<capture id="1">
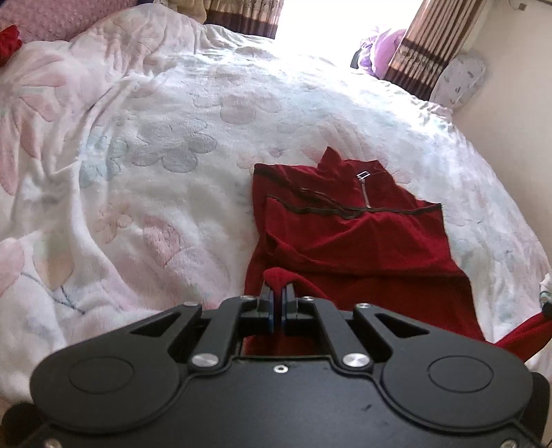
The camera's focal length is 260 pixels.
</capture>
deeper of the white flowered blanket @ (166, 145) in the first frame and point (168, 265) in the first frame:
the white flowered blanket @ (166, 145) in the first frame
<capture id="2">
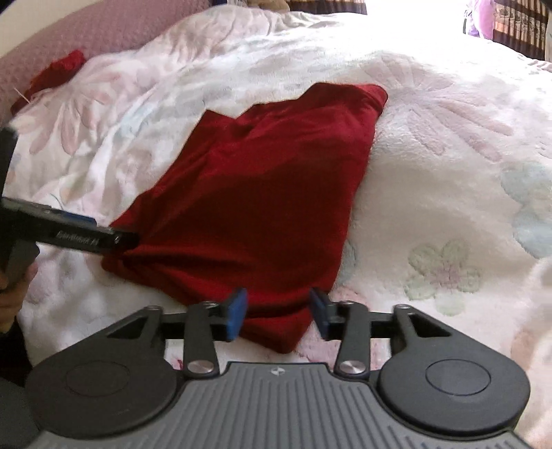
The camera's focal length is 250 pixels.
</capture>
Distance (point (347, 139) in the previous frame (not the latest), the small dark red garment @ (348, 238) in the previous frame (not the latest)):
35.1 cm
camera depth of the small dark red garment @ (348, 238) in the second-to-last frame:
38.3 cm
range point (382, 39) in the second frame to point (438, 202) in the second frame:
67.7 cm
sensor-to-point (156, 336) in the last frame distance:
7.0 cm
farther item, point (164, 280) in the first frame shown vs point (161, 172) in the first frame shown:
point (161, 172) in the first frame shown
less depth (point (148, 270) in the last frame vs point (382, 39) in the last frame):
point (148, 270) in the last frame
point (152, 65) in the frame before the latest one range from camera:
64.8 cm
